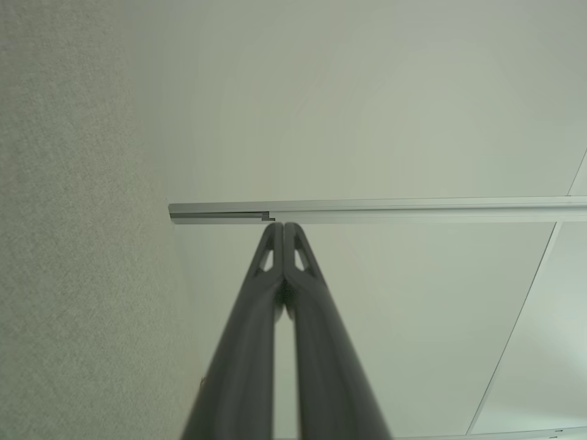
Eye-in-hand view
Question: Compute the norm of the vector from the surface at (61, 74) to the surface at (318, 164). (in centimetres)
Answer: 54.5 centimetres

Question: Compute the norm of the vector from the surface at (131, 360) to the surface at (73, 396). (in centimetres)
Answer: 8.2 centimetres

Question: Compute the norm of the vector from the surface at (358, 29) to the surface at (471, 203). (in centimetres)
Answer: 49.1 centimetres

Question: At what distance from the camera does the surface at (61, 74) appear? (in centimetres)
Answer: 20.8 centimetres

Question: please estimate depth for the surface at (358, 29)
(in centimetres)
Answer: 57.2 centimetres

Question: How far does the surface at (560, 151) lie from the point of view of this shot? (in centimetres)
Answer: 70.6 centimetres

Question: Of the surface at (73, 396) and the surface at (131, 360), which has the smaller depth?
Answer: The surface at (73, 396)

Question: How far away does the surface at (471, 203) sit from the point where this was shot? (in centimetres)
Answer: 74.6 centimetres

